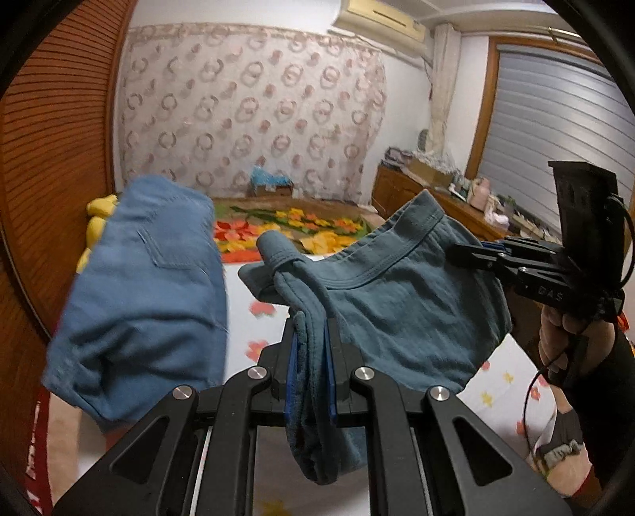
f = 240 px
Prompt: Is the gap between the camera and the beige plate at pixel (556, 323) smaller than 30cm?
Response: not in this picture

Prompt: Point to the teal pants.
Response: (396, 302)

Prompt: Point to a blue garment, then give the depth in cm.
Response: (151, 286), 16cm

